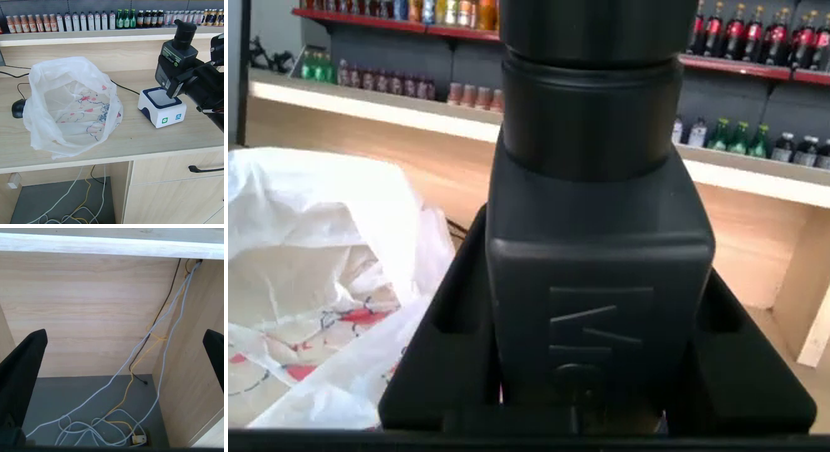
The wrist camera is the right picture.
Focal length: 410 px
Input: Find the distance between the bottle located at [721, 136] and the camera. [inches] Just the number.
Output: 60.7
Input: Find the distance between point [793, 70] and the camera. [inches] Just the number.
Output: 55.1
Input: Find the distance between point [749, 379] and the camera. [inches] Just the number.
Output: 2.7
Input: Find the distance between point [824, 337] and the camera. [inches] Just the number.
Output: 14.7
Input: Find the distance between point [709, 161] and the camera. [inches] Just the number.
Output: 16.1
Input: Find the distance between point [820, 26] and the camera. [inches] Just the number.
Output: 54.7
